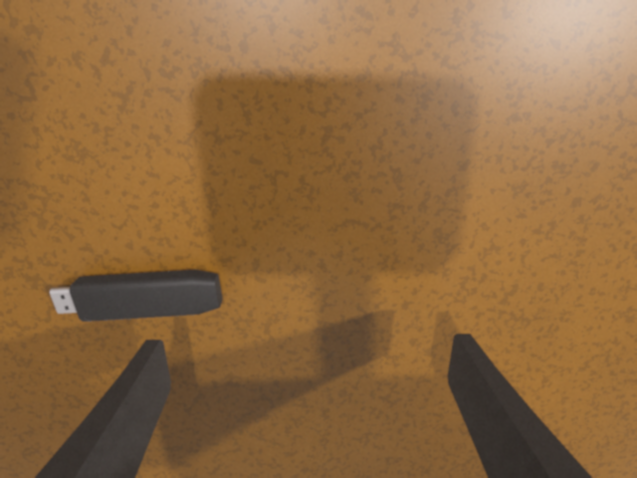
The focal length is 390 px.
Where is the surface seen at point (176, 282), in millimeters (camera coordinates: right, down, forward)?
(-39, 12, 107)

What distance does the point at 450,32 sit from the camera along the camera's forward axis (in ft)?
0.297

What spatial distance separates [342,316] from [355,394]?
0.034m

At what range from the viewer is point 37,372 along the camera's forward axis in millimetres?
126

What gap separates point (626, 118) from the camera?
3.96 inches

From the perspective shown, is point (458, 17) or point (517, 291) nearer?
point (458, 17)

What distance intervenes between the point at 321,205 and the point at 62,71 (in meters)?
0.069

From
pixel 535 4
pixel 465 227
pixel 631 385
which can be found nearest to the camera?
pixel 535 4

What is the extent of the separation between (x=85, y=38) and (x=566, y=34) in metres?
0.111

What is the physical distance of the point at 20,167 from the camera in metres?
0.099

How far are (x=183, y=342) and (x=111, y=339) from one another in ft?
0.072

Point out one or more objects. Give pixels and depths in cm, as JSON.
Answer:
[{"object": "plug", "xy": [139, 295], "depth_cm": 10.7}]

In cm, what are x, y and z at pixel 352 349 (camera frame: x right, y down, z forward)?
(1.1, 3.6, 12.8)

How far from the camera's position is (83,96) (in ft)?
0.303

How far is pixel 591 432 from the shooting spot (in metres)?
0.150

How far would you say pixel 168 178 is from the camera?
102 mm

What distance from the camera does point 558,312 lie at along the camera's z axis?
0.125 metres

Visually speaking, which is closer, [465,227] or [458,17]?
[458,17]
